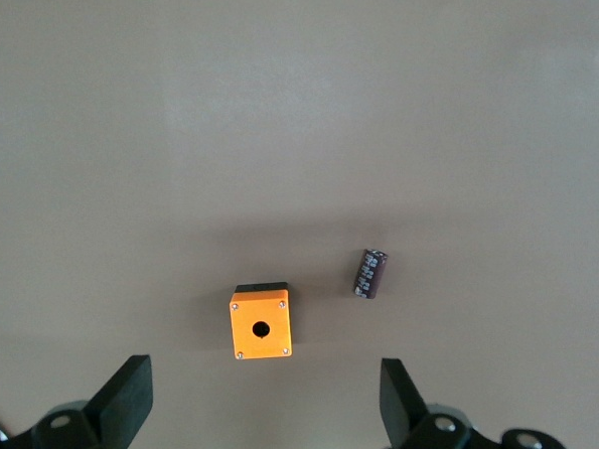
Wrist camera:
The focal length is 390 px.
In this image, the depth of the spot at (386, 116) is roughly 50 cm.
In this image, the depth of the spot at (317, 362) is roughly 56 cm.
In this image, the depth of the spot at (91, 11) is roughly 46 cm.
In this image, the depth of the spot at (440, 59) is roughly 49 cm.
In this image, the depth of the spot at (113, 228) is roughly 52 cm.
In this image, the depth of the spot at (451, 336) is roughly 56 cm.
